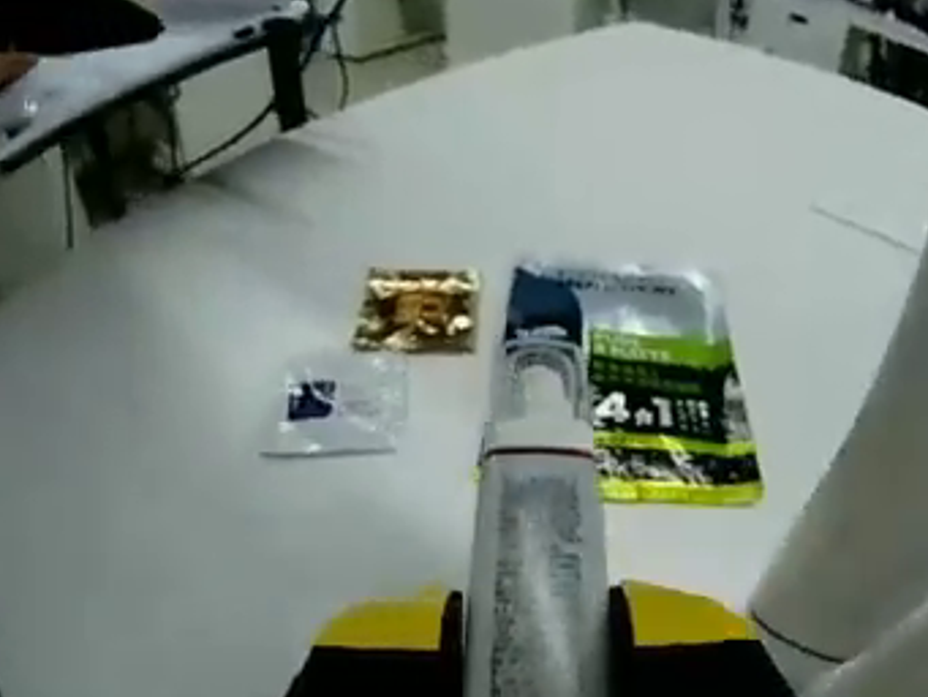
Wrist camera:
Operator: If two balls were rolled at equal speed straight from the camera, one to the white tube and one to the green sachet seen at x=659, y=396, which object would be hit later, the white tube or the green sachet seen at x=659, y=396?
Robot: the green sachet
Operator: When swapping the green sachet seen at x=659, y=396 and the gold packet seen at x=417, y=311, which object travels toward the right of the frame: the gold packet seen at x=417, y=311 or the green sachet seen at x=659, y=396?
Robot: the gold packet
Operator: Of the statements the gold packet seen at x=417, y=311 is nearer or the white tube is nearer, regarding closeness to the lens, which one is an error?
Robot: the gold packet is nearer
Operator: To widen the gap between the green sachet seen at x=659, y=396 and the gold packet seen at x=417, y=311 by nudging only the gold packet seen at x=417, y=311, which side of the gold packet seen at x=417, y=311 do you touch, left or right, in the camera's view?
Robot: right
